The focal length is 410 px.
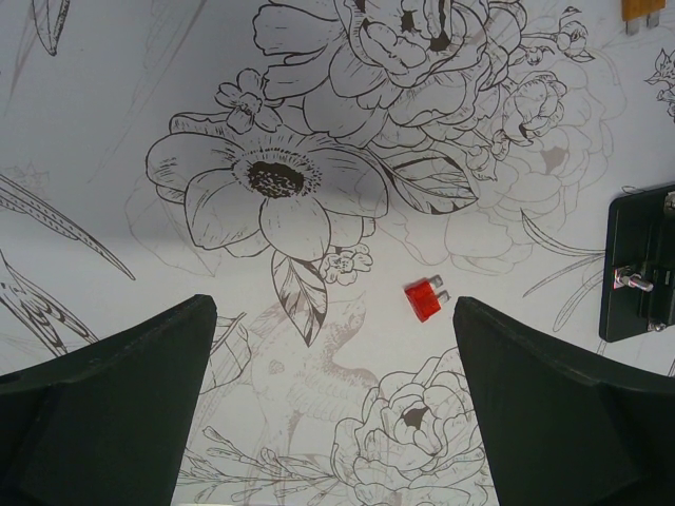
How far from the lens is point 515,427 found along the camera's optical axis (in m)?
0.098

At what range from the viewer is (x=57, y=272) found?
0.170 metres

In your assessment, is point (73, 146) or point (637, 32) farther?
point (637, 32)

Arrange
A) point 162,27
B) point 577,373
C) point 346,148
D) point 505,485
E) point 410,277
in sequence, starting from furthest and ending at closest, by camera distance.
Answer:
point 410,277 → point 346,148 → point 162,27 → point 505,485 → point 577,373

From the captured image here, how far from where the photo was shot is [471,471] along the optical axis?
10.23 inches

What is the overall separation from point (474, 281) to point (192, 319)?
0.140 m

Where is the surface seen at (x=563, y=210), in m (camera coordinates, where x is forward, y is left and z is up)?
(0.204, -0.112, 0.022)

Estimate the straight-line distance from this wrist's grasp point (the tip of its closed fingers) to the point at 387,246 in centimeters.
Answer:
5.7

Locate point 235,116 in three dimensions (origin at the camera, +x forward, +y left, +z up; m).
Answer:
(0.161, 0.040, 0.054)

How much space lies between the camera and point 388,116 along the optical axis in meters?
0.172

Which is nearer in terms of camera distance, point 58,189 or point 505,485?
point 505,485

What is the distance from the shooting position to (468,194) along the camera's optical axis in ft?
0.629

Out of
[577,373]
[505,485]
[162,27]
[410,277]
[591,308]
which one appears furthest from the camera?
[591,308]

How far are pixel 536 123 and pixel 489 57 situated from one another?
0.124 ft

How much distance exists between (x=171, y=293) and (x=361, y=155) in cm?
10.3

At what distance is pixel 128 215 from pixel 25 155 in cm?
4.0

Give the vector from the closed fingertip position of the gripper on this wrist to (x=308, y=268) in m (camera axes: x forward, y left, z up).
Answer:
(0.040, 0.007, 0.012)

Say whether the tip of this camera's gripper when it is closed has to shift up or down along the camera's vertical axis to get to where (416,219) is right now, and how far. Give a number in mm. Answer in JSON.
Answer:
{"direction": "up", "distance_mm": 34}

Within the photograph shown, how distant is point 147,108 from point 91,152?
28mm

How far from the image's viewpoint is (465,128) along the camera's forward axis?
0.180 m

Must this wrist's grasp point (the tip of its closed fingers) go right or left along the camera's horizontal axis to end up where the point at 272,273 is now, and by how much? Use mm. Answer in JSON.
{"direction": "left", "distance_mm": 23}

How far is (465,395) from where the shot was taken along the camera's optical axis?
9.29 inches

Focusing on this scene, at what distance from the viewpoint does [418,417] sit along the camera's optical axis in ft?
0.771

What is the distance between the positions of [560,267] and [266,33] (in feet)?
0.593

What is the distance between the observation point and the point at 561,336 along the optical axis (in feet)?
0.767

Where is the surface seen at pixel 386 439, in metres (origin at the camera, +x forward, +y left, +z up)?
(0.236, -0.028, -0.106)

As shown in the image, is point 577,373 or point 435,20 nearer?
point 577,373
